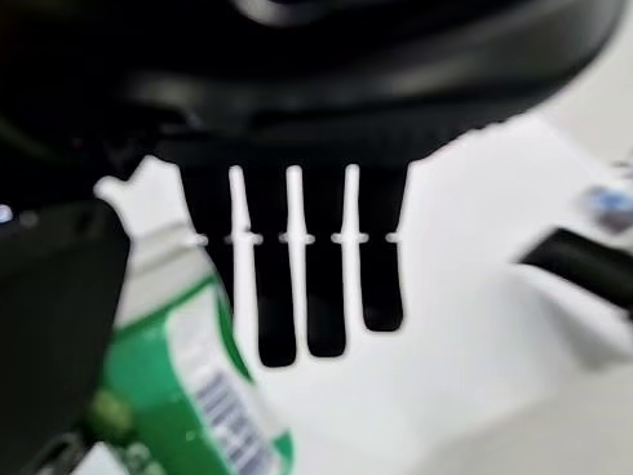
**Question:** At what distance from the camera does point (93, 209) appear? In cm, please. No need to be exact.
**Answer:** 7

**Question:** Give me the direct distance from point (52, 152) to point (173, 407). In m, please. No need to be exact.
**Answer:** 0.06

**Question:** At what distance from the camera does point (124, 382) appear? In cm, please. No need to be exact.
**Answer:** 8

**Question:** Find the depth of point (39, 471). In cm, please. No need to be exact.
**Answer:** 7

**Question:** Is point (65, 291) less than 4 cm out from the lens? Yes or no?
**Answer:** no

